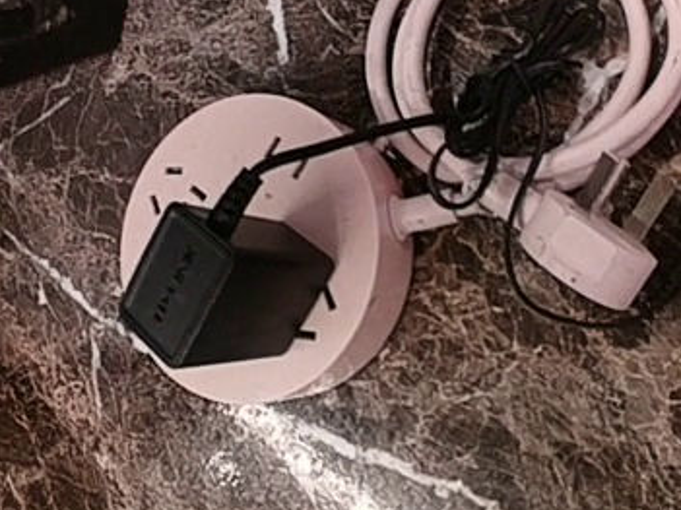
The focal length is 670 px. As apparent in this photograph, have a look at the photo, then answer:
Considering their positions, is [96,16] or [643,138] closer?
[96,16]

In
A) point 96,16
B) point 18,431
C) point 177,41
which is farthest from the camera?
point 18,431

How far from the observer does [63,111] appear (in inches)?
11.69

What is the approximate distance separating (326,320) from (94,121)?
0.164 metres

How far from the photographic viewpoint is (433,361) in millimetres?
208

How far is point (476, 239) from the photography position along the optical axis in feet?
0.673

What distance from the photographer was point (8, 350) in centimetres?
30.2

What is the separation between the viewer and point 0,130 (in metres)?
0.320

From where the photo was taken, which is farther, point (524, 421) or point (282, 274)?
point (524, 421)

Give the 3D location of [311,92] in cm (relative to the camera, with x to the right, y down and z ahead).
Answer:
(-1.1, -5.9, 23.5)

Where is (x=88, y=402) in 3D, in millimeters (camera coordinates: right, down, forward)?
(-111, 65, 274)

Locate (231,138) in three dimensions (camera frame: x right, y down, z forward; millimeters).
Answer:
(-36, -38, 213)

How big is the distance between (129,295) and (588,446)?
0.451ft

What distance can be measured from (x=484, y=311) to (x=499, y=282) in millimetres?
10

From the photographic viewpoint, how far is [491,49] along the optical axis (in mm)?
207

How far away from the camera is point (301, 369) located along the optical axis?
195mm

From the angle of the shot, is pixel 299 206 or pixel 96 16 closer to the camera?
pixel 96 16

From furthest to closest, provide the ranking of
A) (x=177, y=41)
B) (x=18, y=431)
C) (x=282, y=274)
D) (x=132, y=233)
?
(x=18, y=431) > (x=177, y=41) > (x=132, y=233) > (x=282, y=274)

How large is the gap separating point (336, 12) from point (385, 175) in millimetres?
73

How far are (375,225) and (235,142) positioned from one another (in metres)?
0.057

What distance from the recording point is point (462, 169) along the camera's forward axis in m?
0.183

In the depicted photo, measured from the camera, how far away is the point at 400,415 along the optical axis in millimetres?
211

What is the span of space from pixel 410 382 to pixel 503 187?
7.2cm
